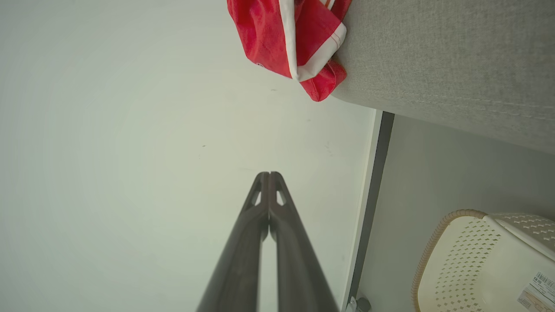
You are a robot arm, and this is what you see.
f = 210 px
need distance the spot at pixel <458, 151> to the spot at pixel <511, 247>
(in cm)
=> About 21.4 centimeters.
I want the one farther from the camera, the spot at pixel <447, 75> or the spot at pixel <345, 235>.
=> My answer is the spot at pixel <345, 235>.
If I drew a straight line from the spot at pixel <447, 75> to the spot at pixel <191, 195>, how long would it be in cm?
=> 68.8 centimeters or so.
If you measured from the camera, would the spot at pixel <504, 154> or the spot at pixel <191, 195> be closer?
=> It looks like the spot at pixel <504, 154> is nearer.
